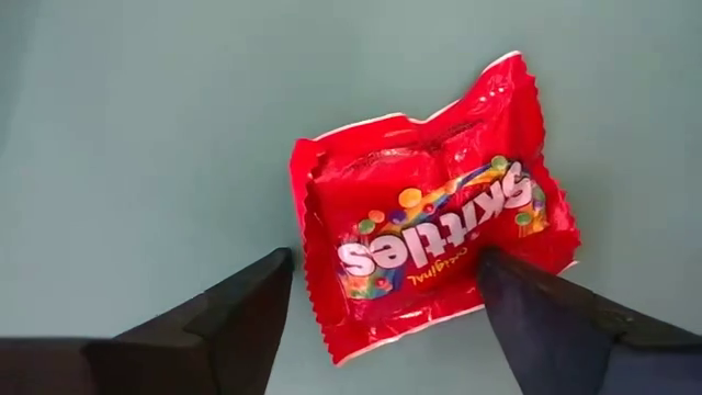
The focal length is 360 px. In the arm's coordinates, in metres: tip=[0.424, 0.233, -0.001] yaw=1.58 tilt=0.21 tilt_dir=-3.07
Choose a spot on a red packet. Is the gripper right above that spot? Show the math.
Red packet: at (418, 191)
Going straight down, the gripper lands at: (386, 263)
Gap right in the picture ~ 0.007 m
Gap up in the picture ~ 0.024 m
Picture right, in the arm's axes = (cos(yaw), sin(yaw)) = (cos(1.58), sin(1.58)) = (-0.009, 1.000)
Picture up, in the arm's axes = (-sin(yaw), cos(yaw)) = (-1.000, -0.009)
Move = gap right * picture right + gap up * picture up = 0.007 * (-0.009, 1.000) + 0.024 * (-1.000, -0.009) = (-0.024, 0.007) m
Target = tip + move = (0.424, 0.233) + (-0.024, 0.007) = (0.400, 0.240) m
Length of the move = sqrt((-0.024)**2 + 0.007**2) = 0.025 m
Lined up (within 0.02 m)? 0.025 >= 0.02, so no
